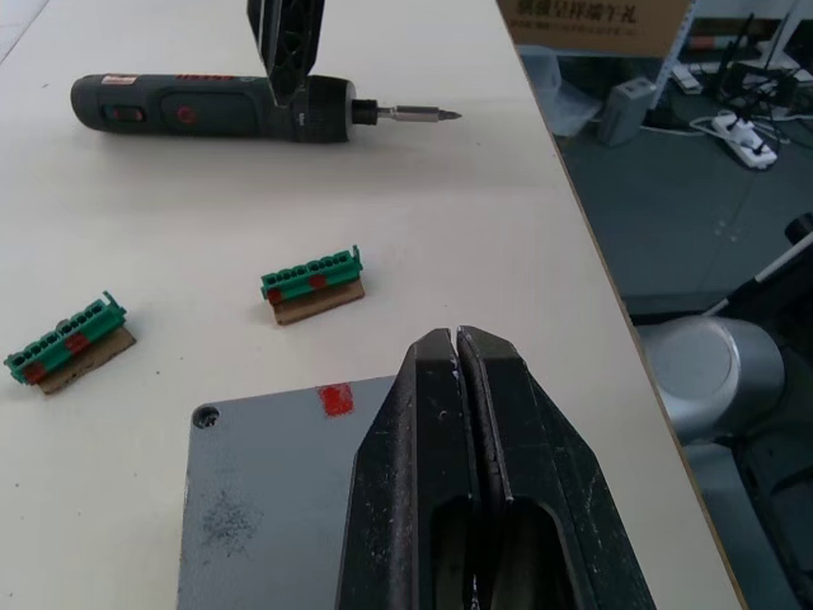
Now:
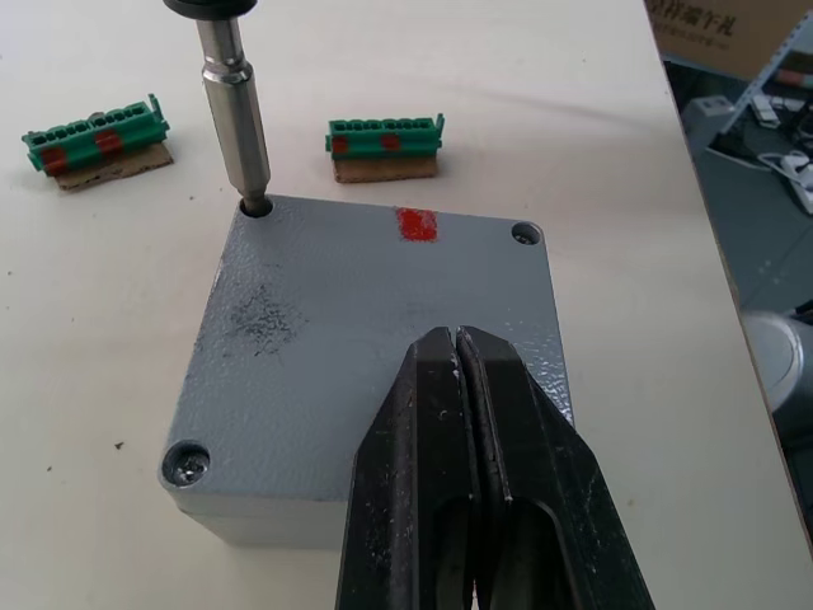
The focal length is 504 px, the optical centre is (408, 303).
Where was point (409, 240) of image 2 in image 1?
[332, 416]
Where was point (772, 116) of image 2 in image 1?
[694, 82]
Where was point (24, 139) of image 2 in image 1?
[6, 362]
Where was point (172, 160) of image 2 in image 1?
[134, 340]
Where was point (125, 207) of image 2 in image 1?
[102, 397]
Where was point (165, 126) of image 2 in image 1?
[122, 311]
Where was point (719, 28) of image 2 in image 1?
[622, 18]
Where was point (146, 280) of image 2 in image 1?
[134, 461]
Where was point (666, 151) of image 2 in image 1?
[563, 215]
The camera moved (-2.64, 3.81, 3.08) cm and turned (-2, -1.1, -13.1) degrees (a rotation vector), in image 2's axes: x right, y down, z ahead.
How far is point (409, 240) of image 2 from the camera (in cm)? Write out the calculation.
Same point in image 1: (332, 416)
Lens distortion: small
With the camera's turn undone = (332, 416) rotated by (2, 1.1, 13.1) degrees = (321, 379)
Parallax in y = 379 - 240 = 139 px
Pixels from centre = 379 - 303 = 76 px
Depth = (focal length · move down - pixels from centre · move ahead) / parallax = (504 · 3.81 - 76 · 3.08) / 139 = (1920.24 - 234.08) / 139 = 1686.16 / 139 = 12.1 cm
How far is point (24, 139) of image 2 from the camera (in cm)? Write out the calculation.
Same point in image 1: (6, 362)
Lens distortion: too large to triangulate
Depth ≈ 17.4 cm
